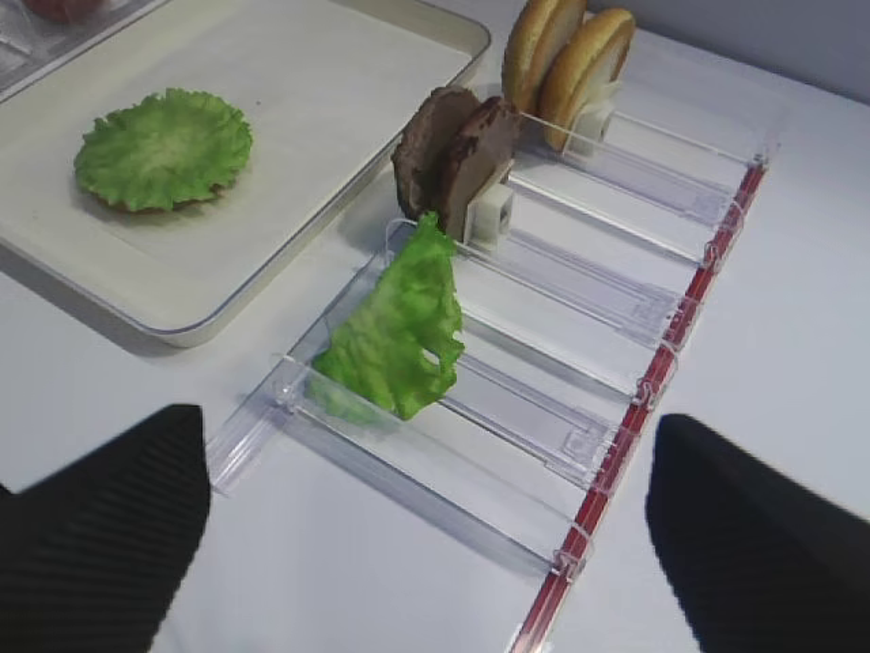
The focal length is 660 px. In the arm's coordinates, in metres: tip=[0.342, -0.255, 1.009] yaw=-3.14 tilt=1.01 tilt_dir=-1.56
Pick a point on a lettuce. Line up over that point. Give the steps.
Lettuce: at (394, 353)
Spot straight below the gripper: (439, 646)
Error right in the picture ≈ -0.021 m
Error up in the picture ≈ 0.122 m
Picture right, in the arm's axes = (cos(yaw), sin(yaw)) = (cos(-3.14), sin(-3.14)) = (-1.000, -0.002)
Picture up, in the arm's axes = (-sin(yaw), cos(yaw)) = (0.002, -1.000)
Move = error right × picture right + error up × picture up = -0.021 × (-1.000, -0.002) + 0.122 × (0.002, -1.000) = (0.021, -0.122) m
Goal = tip + move = (0.342, -0.255) + (0.021, -0.122) = (0.363, -0.377) m
Distance to move = √(0.021² + (-0.122)²) = 0.124 m
Lined up before moving (within 0.02 m)? 0.124 ≥ 0.02, so no
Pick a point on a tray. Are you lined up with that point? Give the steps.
Tray: at (177, 275)
Spot straight below the gripper: (439, 646)
Error right in the picture ≈ -0.161 m
Error up in the picture ≈ 0.205 m
Picture right, in the arm's axes = (cos(yaw), sin(yaw)) = (cos(-3.14), sin(-3.14)) = (-1.000, -0.002)
Picture up, in the arm's axes = (-sin(yaw), cos(yaw)) = (0.002, -1.000)
Move = error right × picture right + error up × picture up = -0.161 × (-1.000, -0.002) + 0.205 × (0.002, -1.000) = (0.161, -0.205) m
Goal = tip + move = (0.342, -0.255) + (0.161, -0.205) = (0.503, -0.460) m
Distance to move = √(0.161² + (-0.205)²) = 0.261 m
Lined up (within 0.02 m)? 0.261 ≥ 0.02, so no
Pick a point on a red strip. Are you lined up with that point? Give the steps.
Red strip: at (558, 584)
Spot straight below the gripper: (439, 646)
Error right in the picture ≈ 0.056 m
Error up in the picture ≈ 0.026 m
Picture right, in the arm's axes = (cos(yaw), sin(yaw)) = (cos(-3.14), sin(-3.14)) = (-1.000, -0.002)
Picture up, in the arm's axes = (-sin(yaw), cos(yaw)) = (0.002, -1.000)
Move = error right × picture right + error up × picture up = 0.056 × (-1.000, -0.002) + 0.026 × (0.002, -1.000) = (-0.056, -0.026) m
Goal = tip + move = (0.342, -0.255) + (-0.056, -0.026) = (0.286, -0.281) m
Distance to move = √((-0.056)² + (-0.026)²) = 0.062 m
Lined up (within 0.02 m)? 0.062 ≥ 0.02, so no
